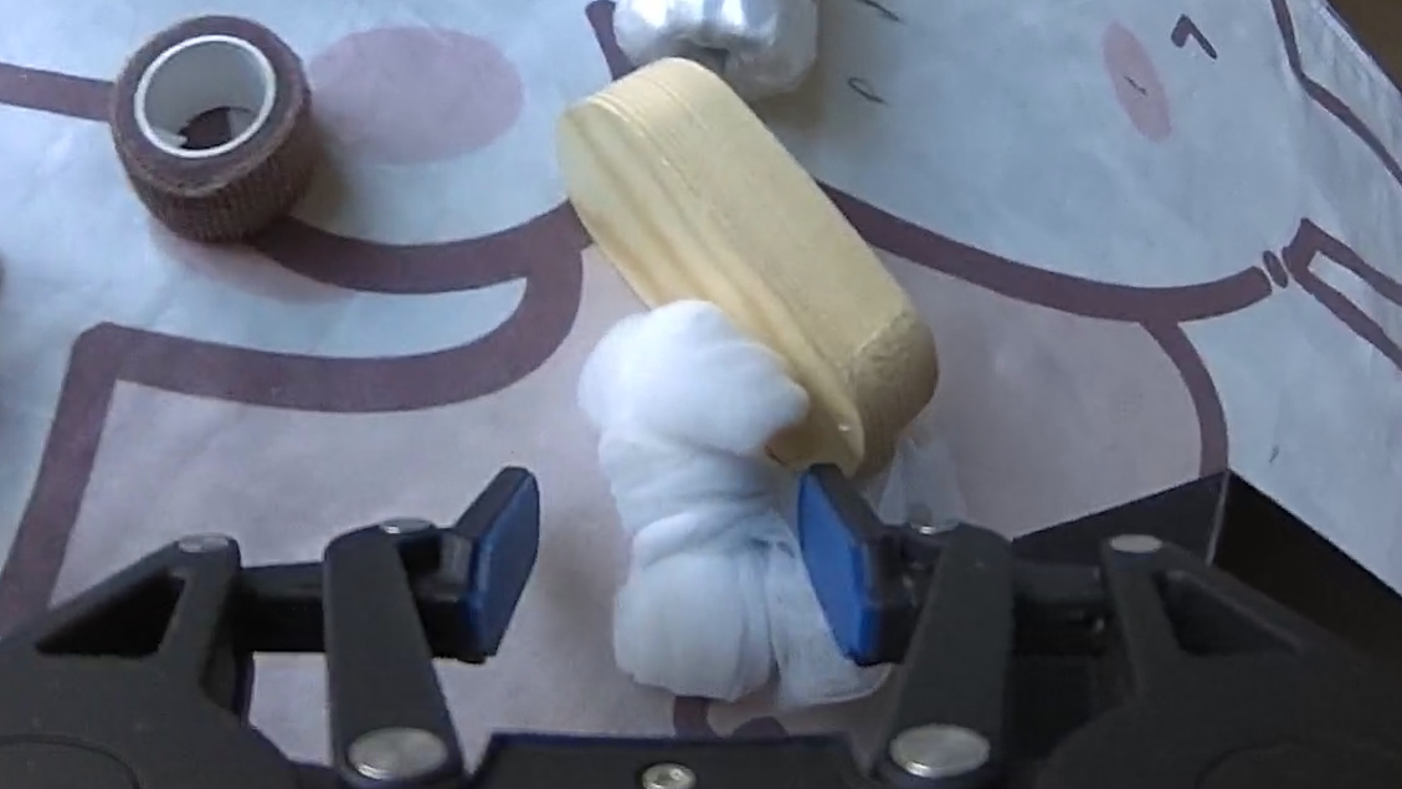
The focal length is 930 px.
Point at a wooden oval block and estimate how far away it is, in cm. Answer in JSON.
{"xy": [681, 185], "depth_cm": 16.8}
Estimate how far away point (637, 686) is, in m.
0.17
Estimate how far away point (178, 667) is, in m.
0.06
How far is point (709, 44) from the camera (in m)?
0.20
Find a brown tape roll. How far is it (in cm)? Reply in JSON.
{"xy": [211, 107], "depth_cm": 17.9}
